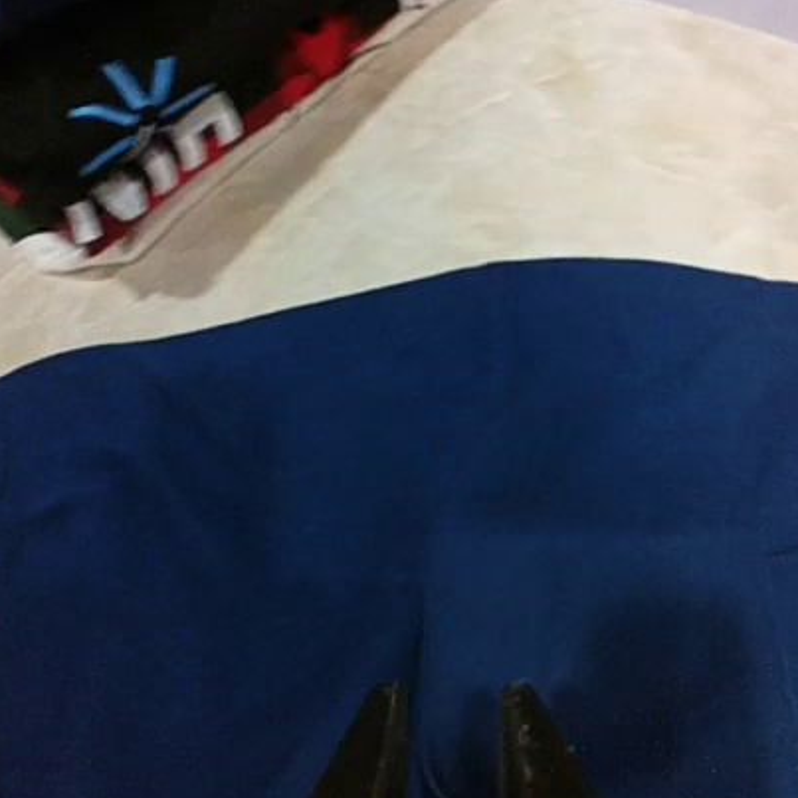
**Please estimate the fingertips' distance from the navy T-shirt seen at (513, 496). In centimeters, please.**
Looks like 8.8 cm.

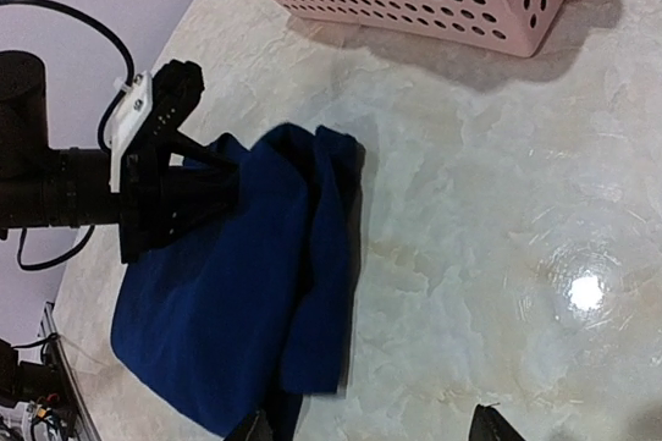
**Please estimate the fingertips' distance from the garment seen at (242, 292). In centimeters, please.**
Looks like 16.5 cm.

